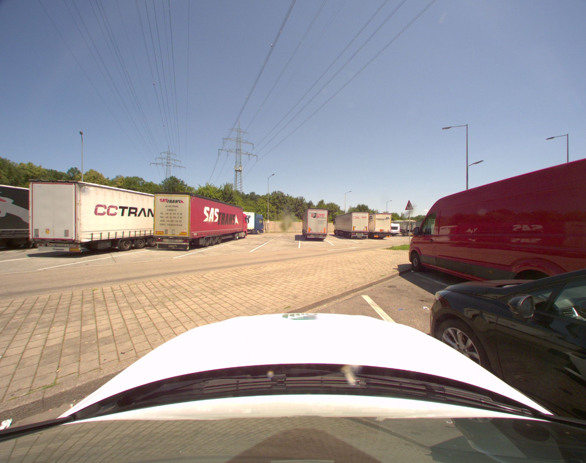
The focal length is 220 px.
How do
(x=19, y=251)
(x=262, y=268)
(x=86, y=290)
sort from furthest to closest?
(x=19, y=251) → (x=262, y=268) → (x=86, y=290)

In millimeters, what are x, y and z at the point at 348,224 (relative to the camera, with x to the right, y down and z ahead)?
(7969, -821, 34354)

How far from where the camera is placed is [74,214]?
11.1m

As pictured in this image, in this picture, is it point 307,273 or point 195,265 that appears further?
point 195,265

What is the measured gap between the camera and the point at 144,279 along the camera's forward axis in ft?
21.6

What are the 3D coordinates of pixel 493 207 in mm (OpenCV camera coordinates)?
(4108, -466, 4584)

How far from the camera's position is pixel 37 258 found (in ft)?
37.6

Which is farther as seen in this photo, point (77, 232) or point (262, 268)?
point (77, 232)

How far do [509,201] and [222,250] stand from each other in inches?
604

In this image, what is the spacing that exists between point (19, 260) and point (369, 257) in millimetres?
17352

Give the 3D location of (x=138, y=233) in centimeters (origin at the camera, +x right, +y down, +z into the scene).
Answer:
(-1130, 25, 1561)

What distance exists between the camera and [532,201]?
3780mm

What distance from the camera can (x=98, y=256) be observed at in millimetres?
12280

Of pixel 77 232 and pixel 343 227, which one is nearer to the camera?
pixel 77 232

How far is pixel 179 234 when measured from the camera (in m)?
15.1

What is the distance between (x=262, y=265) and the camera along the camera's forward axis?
330 inches

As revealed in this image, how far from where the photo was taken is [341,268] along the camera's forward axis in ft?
26.5

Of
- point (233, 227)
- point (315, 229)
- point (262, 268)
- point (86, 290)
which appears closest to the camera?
point (86, 290)

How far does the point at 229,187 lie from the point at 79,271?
39699 millimetres

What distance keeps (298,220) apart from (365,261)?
49389 mm

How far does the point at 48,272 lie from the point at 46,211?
18.0ft

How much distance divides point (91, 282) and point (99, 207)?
8.80 metres

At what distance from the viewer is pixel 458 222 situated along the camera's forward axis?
5.68m
